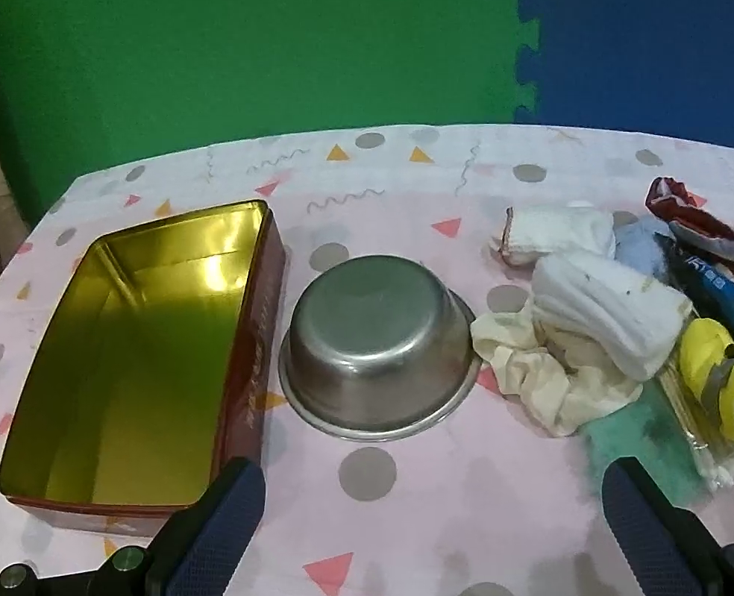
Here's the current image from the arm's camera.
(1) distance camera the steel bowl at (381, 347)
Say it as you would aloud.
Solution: two hundred forty millimetres
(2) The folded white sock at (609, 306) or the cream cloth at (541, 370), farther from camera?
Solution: the cream cloth
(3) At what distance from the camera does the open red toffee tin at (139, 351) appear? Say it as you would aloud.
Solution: three hundred twenty-one millimetres
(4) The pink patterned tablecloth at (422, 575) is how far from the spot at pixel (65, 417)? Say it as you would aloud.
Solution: two hundred seventy-seven millimetres
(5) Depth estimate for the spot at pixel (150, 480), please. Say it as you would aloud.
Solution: two hundred forty-eight millimetres
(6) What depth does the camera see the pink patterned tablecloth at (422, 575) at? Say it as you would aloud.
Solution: one hundred eighty-nine millimetres
